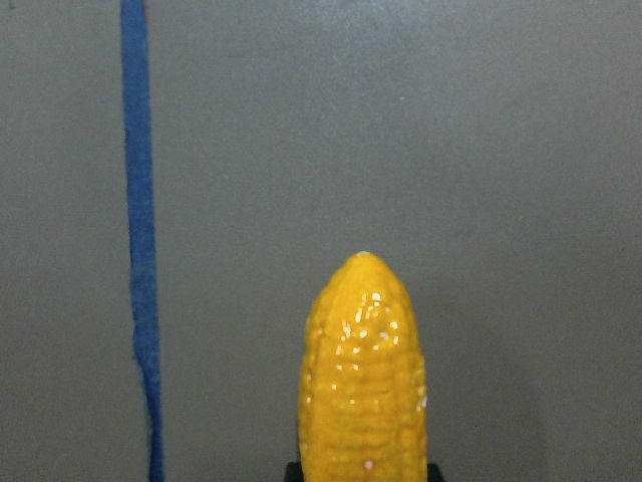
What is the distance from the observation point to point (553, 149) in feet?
0.54

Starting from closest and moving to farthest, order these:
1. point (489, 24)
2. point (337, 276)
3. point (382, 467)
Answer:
point (382, 467) < point (337, 276) < point (489, 24)

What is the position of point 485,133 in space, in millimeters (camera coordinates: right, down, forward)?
(58, -38, 165)

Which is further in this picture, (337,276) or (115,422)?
(115,422)

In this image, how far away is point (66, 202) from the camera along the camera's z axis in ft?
0.56

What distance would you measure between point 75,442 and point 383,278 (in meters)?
0.13

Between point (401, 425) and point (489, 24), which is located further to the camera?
point (489, 24)

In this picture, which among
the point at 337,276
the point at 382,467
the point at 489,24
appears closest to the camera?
the point at 382,467

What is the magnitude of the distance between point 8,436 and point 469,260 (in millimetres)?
182

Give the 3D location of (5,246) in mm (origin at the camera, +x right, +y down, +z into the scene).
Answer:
(-117, 3, 171)

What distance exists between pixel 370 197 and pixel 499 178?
0.05 meters

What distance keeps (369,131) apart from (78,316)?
0.13 meters

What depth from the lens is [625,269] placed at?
16.5 cm

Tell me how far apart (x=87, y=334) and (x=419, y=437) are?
12.4 cm

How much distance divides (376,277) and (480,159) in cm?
6.9

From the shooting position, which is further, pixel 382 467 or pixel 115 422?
pixel 115 422

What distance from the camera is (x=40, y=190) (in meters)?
0.17

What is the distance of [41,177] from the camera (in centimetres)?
17.0

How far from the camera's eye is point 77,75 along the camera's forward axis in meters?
0.17

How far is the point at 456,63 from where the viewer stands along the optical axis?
0.543 ft

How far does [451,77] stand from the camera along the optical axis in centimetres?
16.6

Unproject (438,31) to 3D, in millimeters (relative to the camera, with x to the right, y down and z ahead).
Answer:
(42, -74, 165)

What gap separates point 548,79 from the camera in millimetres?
165
